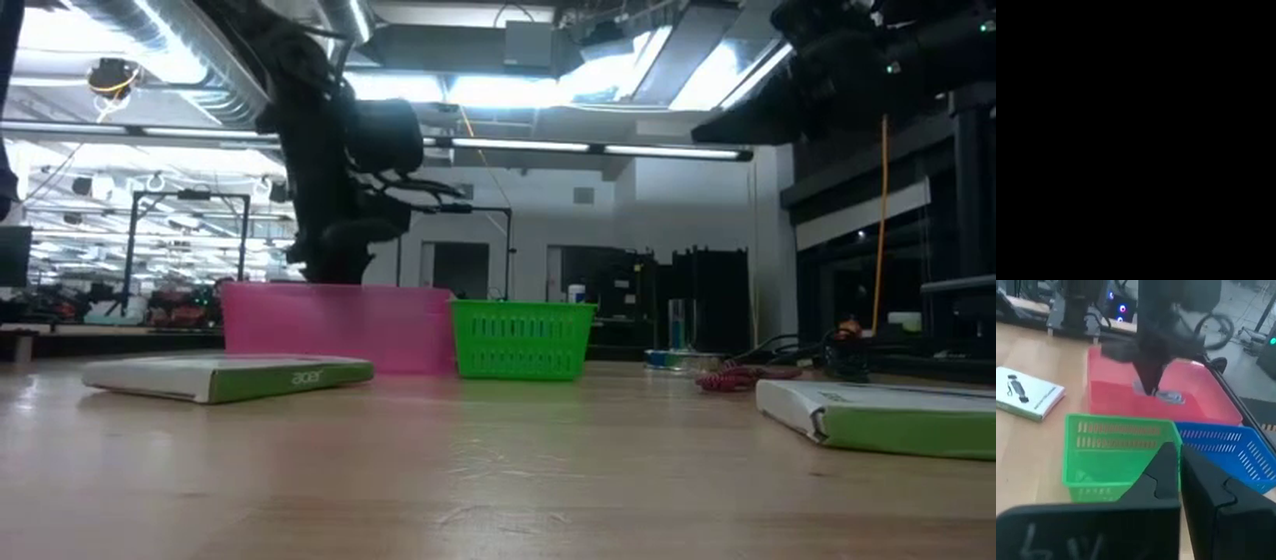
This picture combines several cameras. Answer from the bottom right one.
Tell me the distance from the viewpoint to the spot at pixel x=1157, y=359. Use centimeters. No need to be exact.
Roughly 41 centimeters from the viewpoint.
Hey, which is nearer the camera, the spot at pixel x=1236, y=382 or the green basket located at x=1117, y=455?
The green basket located at x=1117, y=455 is closer to the camera.
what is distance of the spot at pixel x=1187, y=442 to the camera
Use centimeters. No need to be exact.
Depth: 40 centimeters.
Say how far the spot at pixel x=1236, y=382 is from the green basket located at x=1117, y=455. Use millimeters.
Straight line: 3025 millimeters.
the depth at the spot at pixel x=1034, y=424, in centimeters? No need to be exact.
Depth: 39 centimeters.
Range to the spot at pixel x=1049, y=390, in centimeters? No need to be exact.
Maybe 43 centimeters.
